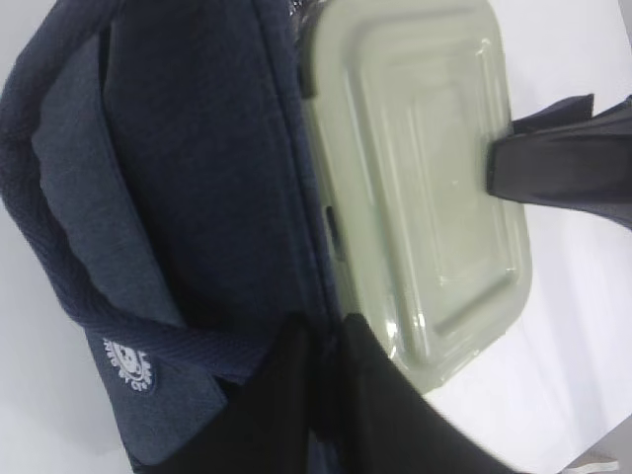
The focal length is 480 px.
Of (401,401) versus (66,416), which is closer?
(401,401)

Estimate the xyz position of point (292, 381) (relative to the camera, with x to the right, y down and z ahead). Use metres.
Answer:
(-0.005, 0.029, 0.087)

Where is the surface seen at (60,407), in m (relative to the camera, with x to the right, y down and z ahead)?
(-0.109, 0.078, 0.205)

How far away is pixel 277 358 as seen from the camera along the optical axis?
9.4 cm

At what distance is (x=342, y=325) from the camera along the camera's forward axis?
0.11 metres

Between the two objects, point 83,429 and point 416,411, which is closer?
point 416,411

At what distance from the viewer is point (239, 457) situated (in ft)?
0.21

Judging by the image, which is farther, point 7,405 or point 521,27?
point 521,27

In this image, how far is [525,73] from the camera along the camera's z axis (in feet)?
1.31

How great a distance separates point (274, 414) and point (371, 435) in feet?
0.05

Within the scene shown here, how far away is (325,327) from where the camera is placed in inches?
4.31

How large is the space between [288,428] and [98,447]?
0.18 m

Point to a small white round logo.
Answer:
(126, 362)

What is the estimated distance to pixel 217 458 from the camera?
64 mm

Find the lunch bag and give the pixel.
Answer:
(167, 247)

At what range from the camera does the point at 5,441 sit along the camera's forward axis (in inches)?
7.56

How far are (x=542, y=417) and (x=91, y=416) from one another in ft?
1.11

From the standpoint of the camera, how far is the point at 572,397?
413 millimetres
